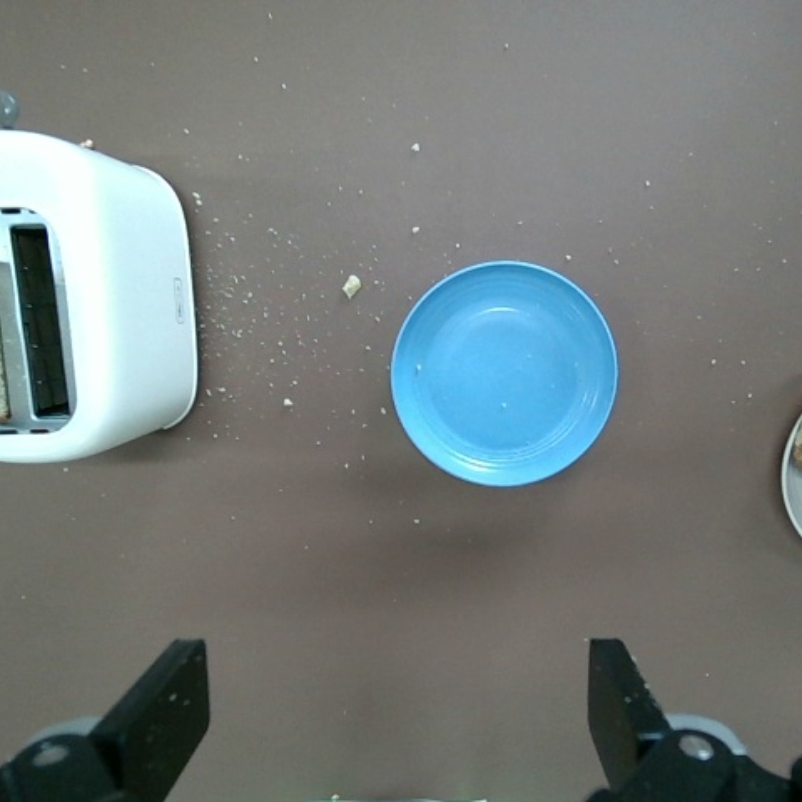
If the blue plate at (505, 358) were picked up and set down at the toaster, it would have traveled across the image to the left.
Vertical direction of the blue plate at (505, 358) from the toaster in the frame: down
